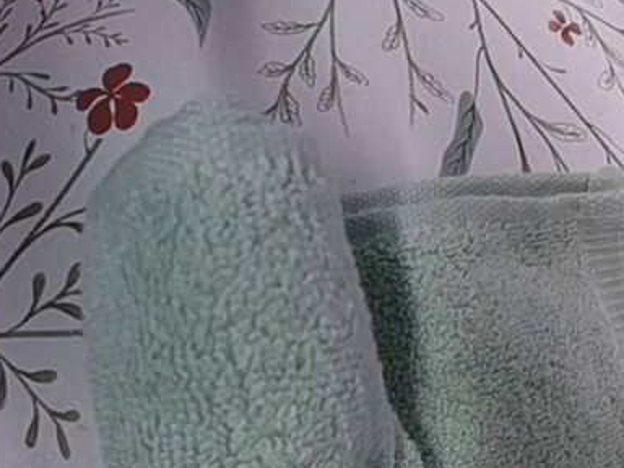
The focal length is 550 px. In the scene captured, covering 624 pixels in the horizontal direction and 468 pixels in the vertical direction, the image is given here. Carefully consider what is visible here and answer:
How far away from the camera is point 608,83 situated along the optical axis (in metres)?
0.149

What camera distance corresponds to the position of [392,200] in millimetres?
122

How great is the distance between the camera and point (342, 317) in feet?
0.234

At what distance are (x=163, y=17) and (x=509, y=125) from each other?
96mm

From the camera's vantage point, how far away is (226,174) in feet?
0.230

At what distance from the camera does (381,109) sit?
0.136 metres

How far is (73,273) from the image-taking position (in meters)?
0.117

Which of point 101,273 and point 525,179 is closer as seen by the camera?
point 101,273

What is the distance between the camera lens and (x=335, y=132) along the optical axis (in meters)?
0.133

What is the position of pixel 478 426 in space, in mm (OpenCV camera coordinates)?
(35, 39, 107)

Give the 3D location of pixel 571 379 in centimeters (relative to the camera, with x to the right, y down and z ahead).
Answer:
(5.8, 3.0, 11.1)

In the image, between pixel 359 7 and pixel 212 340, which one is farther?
pixel 359 7

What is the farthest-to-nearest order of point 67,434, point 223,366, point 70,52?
point 70,52, point 67,434, point 223,366

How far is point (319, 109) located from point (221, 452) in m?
0.091

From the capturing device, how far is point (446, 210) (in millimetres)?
120

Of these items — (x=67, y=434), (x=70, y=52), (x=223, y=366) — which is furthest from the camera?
(x=70, y=52)

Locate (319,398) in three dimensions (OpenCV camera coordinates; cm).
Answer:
(0.1, 2.0, 6.7)

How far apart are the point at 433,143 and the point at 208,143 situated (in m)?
0.077

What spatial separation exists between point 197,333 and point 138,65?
92mm

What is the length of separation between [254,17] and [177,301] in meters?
0.099

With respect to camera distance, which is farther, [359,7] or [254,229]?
[359,7]

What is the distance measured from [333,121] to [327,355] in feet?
0.256

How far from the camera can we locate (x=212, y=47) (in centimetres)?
13.7
